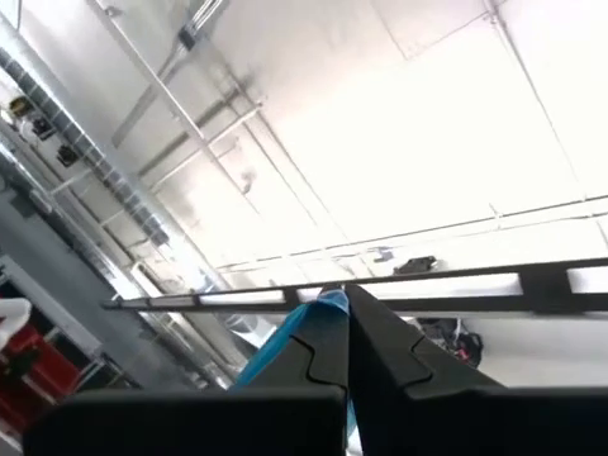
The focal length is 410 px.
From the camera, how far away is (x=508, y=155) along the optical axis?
185.4 cm

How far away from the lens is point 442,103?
6.174 feet

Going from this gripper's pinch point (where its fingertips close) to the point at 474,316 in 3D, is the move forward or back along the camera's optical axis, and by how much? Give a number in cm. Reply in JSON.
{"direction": "forward", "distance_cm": 122.2}

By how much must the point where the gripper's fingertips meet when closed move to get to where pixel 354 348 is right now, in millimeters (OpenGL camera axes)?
(-1, -6, 23)

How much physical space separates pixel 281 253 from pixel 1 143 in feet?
10.107

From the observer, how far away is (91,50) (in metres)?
3.121

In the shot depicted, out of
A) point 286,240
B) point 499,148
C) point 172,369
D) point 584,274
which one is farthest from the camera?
point 172,369

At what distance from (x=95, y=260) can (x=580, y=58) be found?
4.630m

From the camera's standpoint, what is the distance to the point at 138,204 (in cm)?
387.0

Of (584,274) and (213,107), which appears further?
(213,107)

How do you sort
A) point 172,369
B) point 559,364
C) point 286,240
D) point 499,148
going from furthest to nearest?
point 172,369
point 286,240
point 559,364
point 499,148

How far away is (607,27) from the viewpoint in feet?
4.525

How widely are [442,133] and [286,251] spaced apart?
5.550 ft

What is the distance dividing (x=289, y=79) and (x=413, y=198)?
0.963 m

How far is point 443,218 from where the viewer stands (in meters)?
2.287

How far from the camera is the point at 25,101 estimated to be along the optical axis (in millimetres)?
3856

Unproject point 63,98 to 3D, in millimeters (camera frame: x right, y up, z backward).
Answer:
(-2081, 1126, -3565)

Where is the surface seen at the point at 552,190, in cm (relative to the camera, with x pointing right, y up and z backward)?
(113.1, 16.9, -183.6)

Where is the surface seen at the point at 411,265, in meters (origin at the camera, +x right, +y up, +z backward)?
(0.678, -0.237, -2.587)

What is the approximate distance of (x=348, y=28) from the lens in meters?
1.908

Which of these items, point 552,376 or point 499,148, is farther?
point 552,376

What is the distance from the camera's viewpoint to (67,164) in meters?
4.013

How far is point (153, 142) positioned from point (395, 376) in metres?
3.650

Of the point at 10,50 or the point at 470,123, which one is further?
the point at 10,50

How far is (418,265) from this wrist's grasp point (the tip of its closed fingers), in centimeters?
255.3

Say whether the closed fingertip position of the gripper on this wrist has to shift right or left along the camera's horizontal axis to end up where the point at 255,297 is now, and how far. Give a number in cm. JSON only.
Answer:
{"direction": "left", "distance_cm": 28.6}

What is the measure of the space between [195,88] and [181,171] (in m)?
0.884
